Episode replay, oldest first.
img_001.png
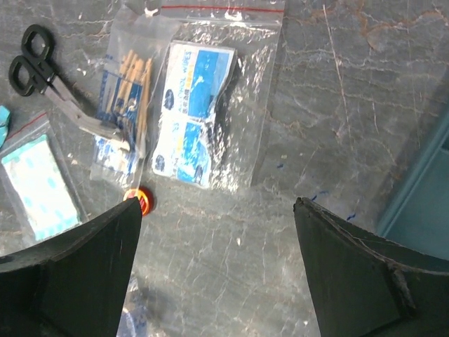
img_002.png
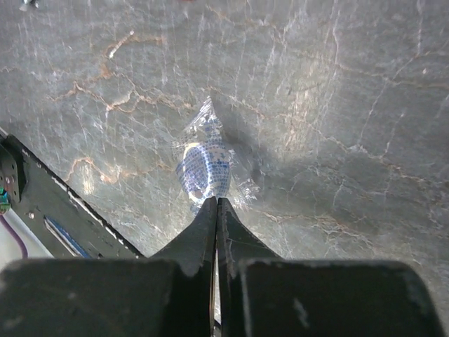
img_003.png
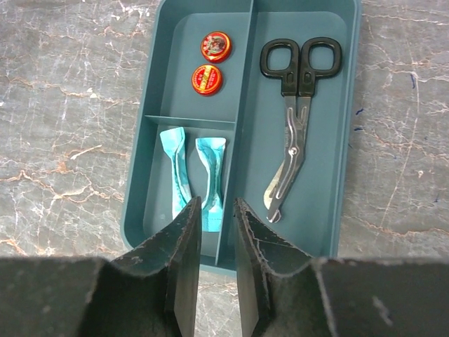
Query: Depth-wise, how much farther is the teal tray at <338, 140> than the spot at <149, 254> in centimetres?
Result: 14
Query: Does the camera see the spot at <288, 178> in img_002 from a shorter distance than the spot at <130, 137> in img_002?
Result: yes
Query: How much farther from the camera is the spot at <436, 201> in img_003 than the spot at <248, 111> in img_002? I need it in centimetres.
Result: 5
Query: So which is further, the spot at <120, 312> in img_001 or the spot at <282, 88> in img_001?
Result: spot at <282, 88> in img_001
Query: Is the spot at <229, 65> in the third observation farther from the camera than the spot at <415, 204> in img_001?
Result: yes
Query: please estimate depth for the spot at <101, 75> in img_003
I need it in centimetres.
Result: 28
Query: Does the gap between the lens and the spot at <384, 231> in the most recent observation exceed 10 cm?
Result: yes
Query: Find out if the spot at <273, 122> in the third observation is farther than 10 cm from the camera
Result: yes
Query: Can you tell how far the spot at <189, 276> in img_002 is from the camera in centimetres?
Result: 4
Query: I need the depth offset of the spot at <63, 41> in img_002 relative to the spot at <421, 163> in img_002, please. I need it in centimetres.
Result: 13
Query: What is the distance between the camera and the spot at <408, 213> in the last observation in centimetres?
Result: 21
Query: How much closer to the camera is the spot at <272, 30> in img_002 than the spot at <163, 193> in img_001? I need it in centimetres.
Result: 10
